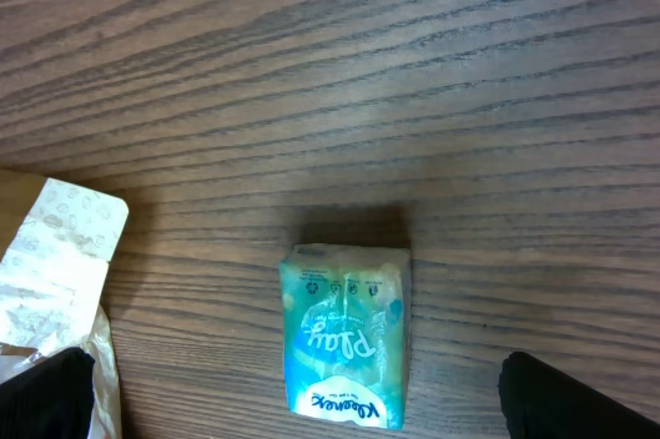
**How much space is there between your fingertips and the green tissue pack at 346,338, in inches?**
around 1.9 in

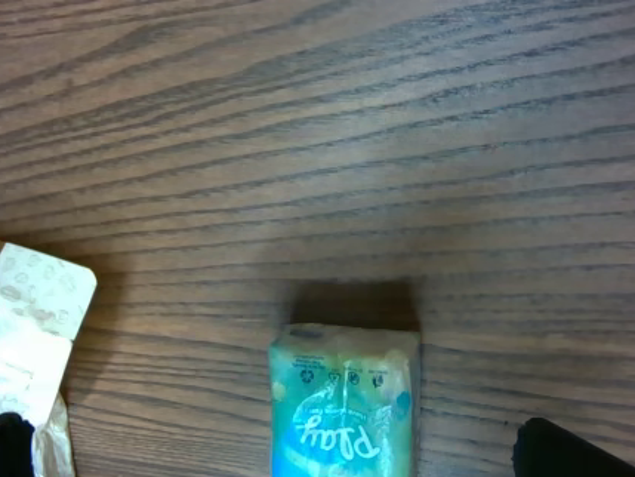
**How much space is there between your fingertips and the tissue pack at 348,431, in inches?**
around 2.4 in

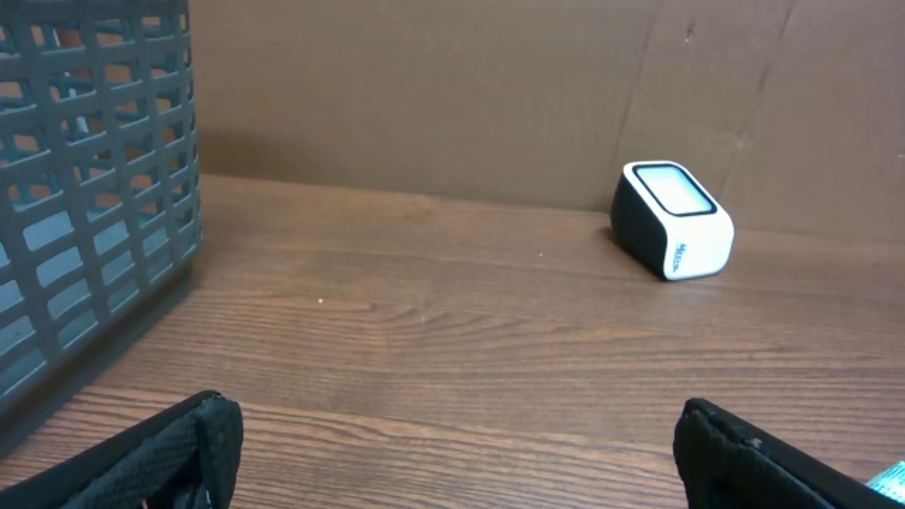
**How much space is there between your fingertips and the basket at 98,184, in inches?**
around 10.9 in

